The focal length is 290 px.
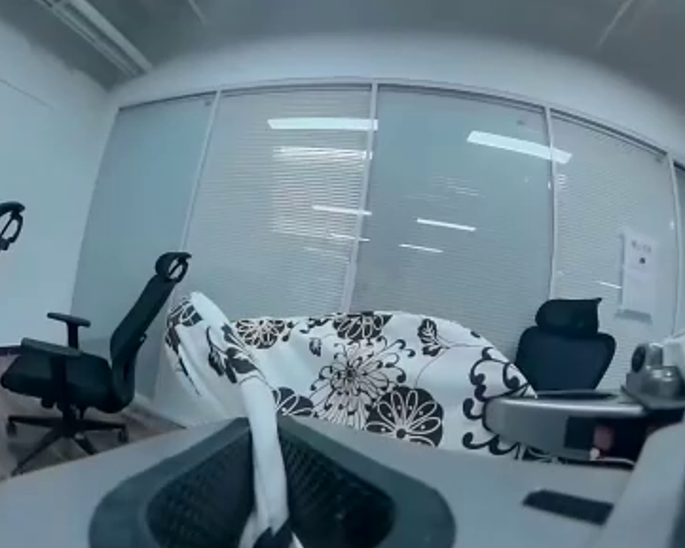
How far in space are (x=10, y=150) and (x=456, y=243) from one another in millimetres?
2880

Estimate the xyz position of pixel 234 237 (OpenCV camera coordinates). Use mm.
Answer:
(-622, -214, 1577)

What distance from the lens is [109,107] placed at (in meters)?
1.712

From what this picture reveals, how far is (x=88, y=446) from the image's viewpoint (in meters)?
0.810

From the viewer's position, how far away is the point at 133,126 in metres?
1.701

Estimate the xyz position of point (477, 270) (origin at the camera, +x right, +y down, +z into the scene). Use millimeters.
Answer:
(684, -18, 1476)

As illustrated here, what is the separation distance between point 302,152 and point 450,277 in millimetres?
1055

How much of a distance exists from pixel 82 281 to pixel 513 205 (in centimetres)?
294.1

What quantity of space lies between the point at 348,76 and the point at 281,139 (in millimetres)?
577

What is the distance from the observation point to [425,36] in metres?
1.593

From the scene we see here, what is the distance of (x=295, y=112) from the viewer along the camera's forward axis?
161.6 cm

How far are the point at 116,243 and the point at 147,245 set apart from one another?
0.311m

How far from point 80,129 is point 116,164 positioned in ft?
1.679

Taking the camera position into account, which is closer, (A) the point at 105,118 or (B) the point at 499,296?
(B) the point at 499,296

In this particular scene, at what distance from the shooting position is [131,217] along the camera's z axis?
64.48 inches

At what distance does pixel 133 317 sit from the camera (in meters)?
1.032

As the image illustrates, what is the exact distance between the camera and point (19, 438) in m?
0.647

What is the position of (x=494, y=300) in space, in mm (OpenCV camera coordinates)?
(769, 131, 1454)

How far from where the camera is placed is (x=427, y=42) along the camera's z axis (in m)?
1.588
